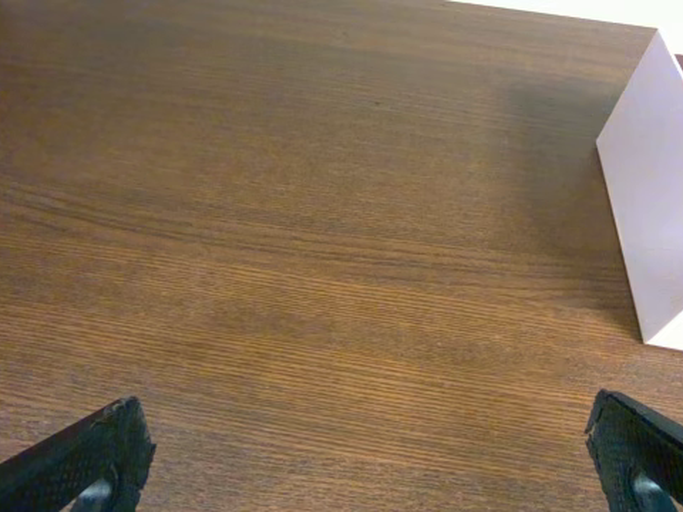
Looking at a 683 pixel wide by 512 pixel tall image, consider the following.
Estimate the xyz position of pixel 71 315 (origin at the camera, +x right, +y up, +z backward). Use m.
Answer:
(-0.141, -0.031, -0.252)

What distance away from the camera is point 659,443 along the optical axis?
0.07 meters

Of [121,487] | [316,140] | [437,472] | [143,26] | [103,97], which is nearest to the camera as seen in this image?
[121,487]

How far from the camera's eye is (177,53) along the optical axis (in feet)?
1.41

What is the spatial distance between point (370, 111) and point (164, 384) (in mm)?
260

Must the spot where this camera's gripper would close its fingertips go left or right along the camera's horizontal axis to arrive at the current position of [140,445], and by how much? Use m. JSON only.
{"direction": "left", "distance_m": 0.047}

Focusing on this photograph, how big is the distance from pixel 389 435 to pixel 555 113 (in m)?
0.32

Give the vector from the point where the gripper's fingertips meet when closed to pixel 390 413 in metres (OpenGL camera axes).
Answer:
(0.017, -0.041, -0.124)

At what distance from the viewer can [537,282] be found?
270 millimetres

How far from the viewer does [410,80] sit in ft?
1.36

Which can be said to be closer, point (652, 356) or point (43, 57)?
point (652, 356)

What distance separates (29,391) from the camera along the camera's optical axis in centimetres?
22.5

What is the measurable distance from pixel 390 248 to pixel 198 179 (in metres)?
0.14

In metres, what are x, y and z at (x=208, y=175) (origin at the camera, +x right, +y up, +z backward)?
(-0.090, 0.055, -0.324)

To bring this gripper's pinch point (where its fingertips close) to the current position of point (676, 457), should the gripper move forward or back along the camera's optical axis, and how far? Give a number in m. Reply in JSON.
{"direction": "back", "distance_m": 0.029}

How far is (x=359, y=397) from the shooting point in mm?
224

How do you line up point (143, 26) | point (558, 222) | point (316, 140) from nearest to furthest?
point (558, 222) → point (316, 140) → point (143, 26)

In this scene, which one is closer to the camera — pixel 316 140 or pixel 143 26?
pixel 316 140

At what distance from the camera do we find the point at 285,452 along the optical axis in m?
0.21

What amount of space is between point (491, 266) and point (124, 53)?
1.223 feet

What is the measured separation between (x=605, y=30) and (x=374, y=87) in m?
0.30

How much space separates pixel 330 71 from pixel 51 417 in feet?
1.10

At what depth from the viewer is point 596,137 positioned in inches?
14.48

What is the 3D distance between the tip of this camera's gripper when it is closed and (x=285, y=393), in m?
0.14

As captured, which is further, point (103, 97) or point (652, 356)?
point (103, 97)

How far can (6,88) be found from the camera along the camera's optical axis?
38.5 centimetres

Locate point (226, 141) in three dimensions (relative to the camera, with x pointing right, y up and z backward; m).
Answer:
(-0.084, 0.085, -0.349)
